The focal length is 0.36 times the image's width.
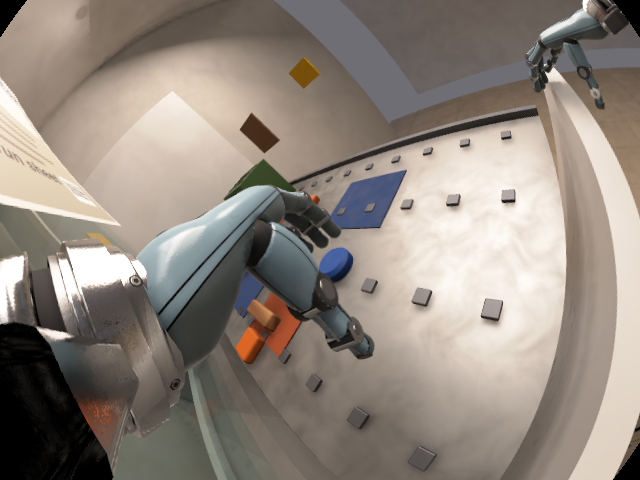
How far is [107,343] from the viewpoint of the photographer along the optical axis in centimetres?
2.3

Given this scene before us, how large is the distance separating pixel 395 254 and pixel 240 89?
83.10 inches

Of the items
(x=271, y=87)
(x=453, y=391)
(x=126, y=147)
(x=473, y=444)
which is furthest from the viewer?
(x=271, y=87)

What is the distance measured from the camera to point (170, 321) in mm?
49

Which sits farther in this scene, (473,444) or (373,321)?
(373,321)

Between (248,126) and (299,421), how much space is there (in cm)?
119.5

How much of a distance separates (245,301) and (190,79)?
1.98 metres

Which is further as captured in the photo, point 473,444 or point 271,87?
point 271,87

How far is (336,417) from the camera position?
0.25 m

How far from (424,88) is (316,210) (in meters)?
4.82

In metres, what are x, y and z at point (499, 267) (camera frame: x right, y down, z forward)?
(0.228, 0.035, 0.226)

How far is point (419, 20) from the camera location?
7.487ft

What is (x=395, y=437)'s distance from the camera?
0.18 metres

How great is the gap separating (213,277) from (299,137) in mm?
2250

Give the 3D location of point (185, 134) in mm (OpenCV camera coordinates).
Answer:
(-816, -640, 1115)

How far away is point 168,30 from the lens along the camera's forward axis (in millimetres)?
1172

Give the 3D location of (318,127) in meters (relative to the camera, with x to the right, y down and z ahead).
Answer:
(-0.016, -1.177, 2.192)

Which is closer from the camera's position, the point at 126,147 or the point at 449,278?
the point at 449,278

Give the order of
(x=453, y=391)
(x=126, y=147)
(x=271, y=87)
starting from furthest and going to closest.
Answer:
1. (x=271, y=87)
2. (x=126, y=147)
3. (x=453, y=391)

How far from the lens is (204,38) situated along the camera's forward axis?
1.41m

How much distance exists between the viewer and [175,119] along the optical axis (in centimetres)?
106.6

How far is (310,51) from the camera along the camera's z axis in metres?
2.10

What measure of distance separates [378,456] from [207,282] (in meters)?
0.28
